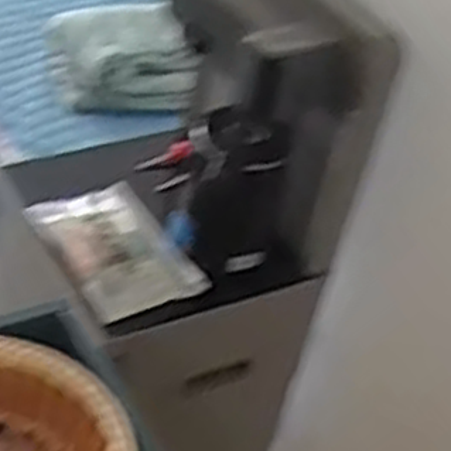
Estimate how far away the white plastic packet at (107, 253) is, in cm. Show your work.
Edges: (25, 210), (210, 288)
Actual size ≈ 23.9 cm
Size in pixels = √((210 − 25)² + (288 − 210)²) = 201 px
Focal length ≈ 1010 px
Depth = focal length × actual size / size in pixels = 1010 × 23.9 / 201 = 120.1 cm
